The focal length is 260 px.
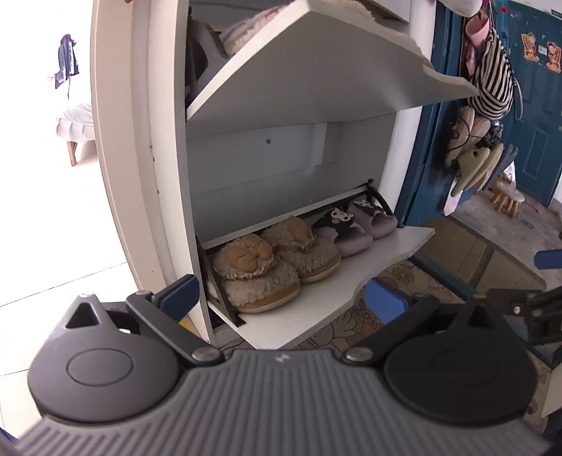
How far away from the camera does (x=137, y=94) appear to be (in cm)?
33.0

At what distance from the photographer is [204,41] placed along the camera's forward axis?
0.194 m

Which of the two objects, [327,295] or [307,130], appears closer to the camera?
[327,295]

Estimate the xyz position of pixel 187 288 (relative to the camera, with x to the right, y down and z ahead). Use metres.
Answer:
(-0.047, 0.035, 0.121)

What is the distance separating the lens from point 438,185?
944 mm

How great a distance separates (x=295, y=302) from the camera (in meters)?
0.359

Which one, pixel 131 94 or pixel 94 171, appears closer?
pixel 131 94

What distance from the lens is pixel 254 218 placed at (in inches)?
24.23

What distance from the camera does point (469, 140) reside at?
725 mm

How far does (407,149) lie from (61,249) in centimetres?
127.7

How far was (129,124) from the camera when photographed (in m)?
0.344

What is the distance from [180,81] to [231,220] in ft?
1.221

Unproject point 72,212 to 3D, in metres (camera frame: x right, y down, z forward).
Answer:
(-0.981, -0.022, 0.931)

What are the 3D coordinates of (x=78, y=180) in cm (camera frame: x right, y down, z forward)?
(-120.3, -21.9, 118.9)

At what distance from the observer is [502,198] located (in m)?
1.377

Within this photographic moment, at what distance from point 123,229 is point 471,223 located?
5.227ft

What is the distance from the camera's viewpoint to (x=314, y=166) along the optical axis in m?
0.653

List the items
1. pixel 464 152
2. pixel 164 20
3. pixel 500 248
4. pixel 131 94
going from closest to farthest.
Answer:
pixel 164 20
pixel 131 94
pixel 464 152
pixel 500 248

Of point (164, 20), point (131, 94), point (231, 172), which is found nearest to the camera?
point (164, 20)

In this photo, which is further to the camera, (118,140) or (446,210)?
(446,210)

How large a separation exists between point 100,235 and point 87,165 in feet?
2.869

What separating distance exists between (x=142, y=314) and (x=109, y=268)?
2.738 ft

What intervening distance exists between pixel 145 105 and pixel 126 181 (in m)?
0.132
